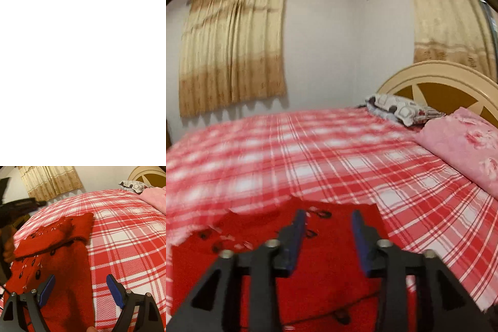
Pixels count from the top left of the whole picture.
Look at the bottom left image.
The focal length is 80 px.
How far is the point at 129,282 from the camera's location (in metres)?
0.109

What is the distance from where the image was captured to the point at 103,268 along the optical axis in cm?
14.8

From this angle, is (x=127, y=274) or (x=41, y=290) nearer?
(x=41, y=290)

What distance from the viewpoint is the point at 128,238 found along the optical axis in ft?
0.601

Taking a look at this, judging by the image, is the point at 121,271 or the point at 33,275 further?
the point at 33,275

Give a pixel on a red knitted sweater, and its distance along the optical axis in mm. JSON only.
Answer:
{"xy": [67, 262], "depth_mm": 180}

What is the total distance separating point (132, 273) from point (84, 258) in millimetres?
105

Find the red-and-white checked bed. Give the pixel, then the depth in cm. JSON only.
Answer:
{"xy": [130, 242], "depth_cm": 17.0}

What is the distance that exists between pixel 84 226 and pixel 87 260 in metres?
0.123

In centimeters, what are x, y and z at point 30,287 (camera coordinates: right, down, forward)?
(-13.8, 9.9, 15.5)

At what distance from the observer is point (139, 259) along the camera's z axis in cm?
13.1

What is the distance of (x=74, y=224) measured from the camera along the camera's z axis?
28.4cm

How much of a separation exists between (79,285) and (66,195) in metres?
2.256

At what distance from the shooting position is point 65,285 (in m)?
0.141

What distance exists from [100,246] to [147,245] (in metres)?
0.124

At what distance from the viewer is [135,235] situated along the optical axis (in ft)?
0.593

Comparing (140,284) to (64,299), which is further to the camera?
(64,299)

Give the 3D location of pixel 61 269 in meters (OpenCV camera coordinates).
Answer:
(-0.049, 0.046, 0.171)

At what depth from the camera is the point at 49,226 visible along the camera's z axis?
0.372m
